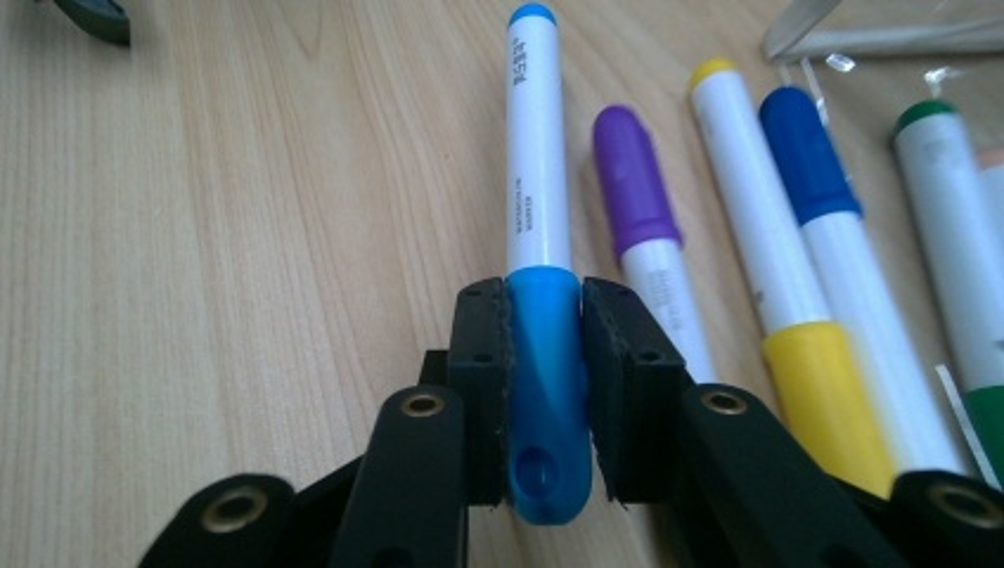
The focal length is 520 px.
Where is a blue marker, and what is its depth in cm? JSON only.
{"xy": [548, 427], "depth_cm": 8.4}
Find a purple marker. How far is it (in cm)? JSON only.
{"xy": [640, 214], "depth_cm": 12.7}
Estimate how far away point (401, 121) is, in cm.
15.7
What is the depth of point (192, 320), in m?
0.13
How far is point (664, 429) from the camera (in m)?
0.07
